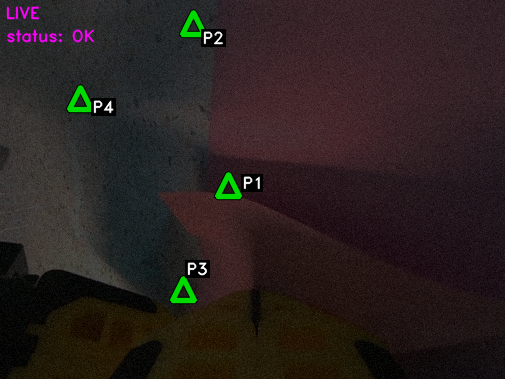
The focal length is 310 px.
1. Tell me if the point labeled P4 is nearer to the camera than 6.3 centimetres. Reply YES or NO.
NO
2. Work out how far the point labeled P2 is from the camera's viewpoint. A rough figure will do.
9 centimetres, roughly.
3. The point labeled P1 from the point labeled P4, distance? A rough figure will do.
They're about 11 centimetres apart.
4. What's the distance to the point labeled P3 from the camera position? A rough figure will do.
It's about 12 centimetres away.
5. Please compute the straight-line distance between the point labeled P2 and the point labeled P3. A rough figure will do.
They're about 9 centimetres apart.
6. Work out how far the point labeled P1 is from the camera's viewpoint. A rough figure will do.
The depth is 10 centimetres.
